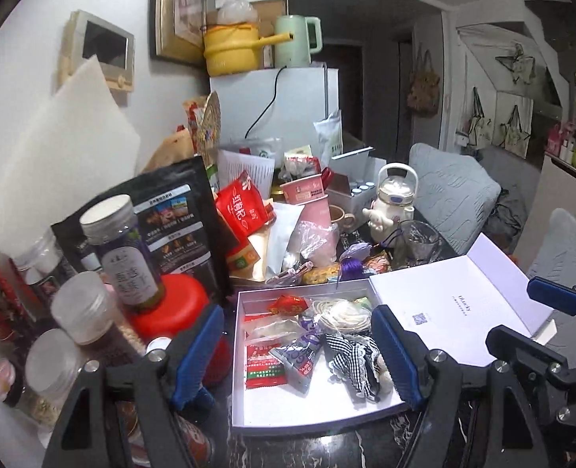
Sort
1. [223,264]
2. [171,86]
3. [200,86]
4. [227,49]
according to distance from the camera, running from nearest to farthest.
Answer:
[223,264], [171,86], [227,49], [200,86]

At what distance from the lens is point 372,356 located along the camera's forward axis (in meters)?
0.262

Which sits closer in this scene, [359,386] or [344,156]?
[359,386]

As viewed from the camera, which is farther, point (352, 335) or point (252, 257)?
point (252, 257)

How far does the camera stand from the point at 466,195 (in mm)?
543

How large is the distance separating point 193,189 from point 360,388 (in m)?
0.339

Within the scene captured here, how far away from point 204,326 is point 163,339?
0.161 m

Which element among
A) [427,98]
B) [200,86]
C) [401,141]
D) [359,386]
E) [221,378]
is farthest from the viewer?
[401,141]

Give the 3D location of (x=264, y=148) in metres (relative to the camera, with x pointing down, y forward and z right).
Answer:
(-0.199, 0.541, -0.055)

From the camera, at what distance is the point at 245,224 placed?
0.465 meters

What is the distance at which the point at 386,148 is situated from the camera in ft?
10.033

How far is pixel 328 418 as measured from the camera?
0.806 feet

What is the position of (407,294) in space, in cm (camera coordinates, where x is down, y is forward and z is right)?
(9.4, 34.2, 18.9)

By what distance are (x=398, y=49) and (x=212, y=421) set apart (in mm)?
3543

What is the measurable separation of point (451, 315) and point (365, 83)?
152.37 inches

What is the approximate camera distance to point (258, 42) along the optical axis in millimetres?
688

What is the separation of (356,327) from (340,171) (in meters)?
0.408

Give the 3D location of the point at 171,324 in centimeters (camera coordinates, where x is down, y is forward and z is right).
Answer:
(9.4, 22.0, -12.2)

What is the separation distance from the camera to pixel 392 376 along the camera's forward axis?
0.079 meters

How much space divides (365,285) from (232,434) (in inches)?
12.47

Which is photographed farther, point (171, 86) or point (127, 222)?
point (171, 86)

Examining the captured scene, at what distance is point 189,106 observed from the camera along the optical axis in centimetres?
62.8

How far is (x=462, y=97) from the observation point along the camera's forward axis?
133.1cm
